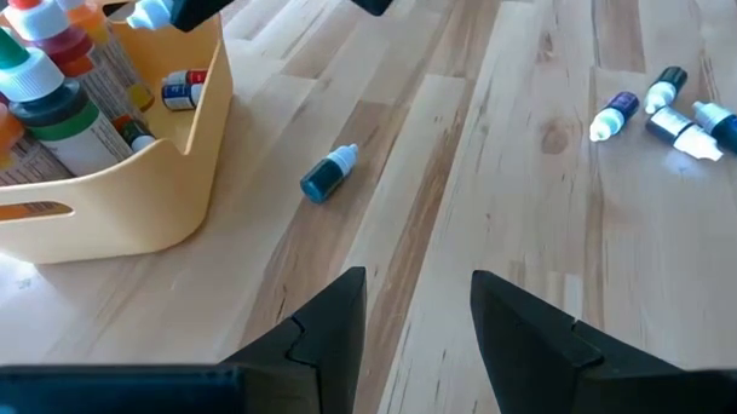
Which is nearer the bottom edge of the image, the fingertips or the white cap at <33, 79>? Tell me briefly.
The fingertips are nearer the bottom of the image than the white cap at <33, 79>.
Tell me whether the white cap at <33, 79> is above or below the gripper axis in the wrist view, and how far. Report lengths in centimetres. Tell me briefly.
5.6 centimeters up in the tool frame.
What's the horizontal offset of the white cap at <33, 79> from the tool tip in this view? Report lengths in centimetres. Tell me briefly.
Estimate: 18.8 centimeters to the left.
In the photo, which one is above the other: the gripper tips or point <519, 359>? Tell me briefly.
In the photo, the gripper tips are above point <519, 359>.
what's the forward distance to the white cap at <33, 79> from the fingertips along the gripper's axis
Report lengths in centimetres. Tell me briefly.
That'd be 10.9 centimeters.
